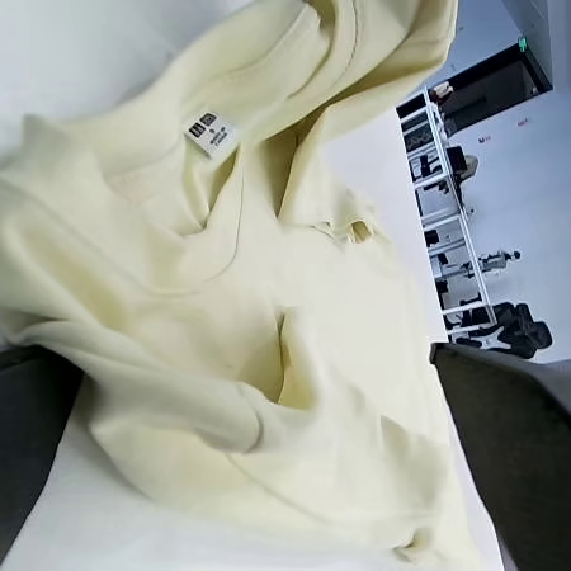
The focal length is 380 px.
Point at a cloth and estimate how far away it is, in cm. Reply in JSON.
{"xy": [231, 301], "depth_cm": 14.9}
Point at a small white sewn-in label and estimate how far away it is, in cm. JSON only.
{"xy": [208, 132], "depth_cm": 14.2}
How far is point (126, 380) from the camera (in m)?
0.077
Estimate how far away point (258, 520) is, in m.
0.127
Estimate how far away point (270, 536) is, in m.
0.136
